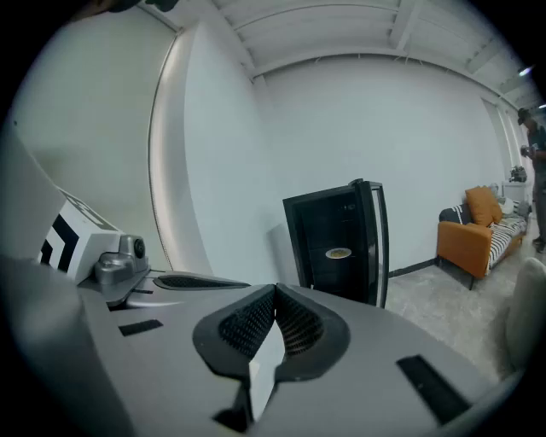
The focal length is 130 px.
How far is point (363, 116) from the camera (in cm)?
100.0
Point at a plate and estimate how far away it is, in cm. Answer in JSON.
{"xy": [339, 253], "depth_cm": 73.2}
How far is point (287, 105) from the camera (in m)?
1.201
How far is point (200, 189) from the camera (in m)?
0.398
